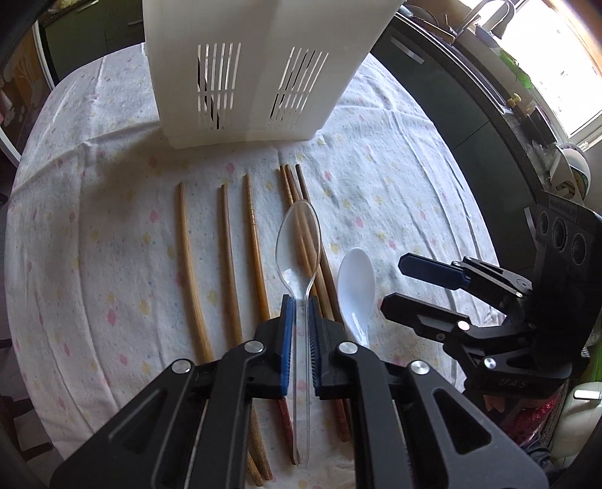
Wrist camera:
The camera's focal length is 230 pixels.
Seen from the camera, the spot at pixel (392, 60) lies at a depth of 0.49 m.
Seen from the camera, the spot at pixel (430, 315) lies at a depth of 0.11 m.
Seen from the camera, the spot at pixel (388, 227) lies at a depth of 0.20 m.
Seen from the camera, the spot at pixel (237, 366) lies at a depth of 0.07 m.
Seen from the camera, the spot at pixel (219, 115) lies at a depth of 0.14 m.
Seen from the camera, the spot at pixel (271, 255) lies at a depth of 0.16 m.
The distance between the camera and the spot at pixel (141, 204) comes out to 0.14 m.
As the crow flies, the spot at pixel (219, 115) to the spot at pixel (271, 255) is 0.11 m.
